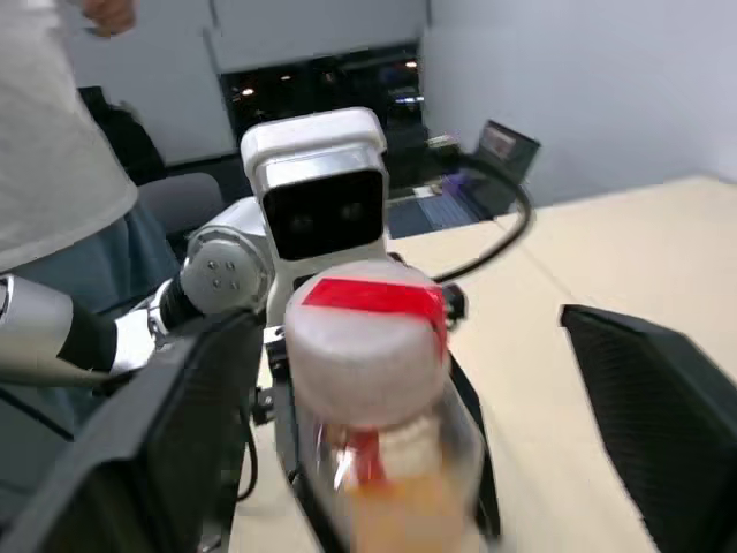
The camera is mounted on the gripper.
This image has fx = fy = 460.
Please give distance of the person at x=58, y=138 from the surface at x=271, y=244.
65.9 centimetres
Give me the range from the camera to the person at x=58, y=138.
64.5 centimetres
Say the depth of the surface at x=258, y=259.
26.1 centimetres
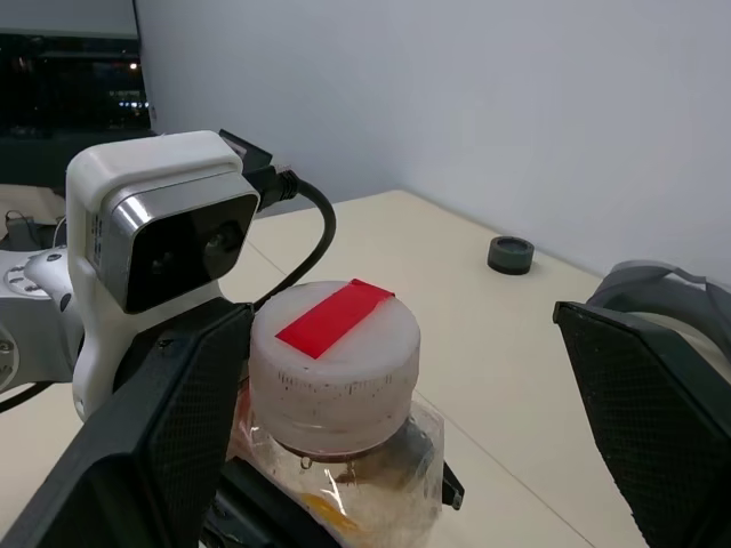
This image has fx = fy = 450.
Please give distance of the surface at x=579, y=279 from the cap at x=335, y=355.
61.8 centimetres
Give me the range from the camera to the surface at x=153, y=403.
6.3 centimetres
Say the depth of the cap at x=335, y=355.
9.2 centimetres
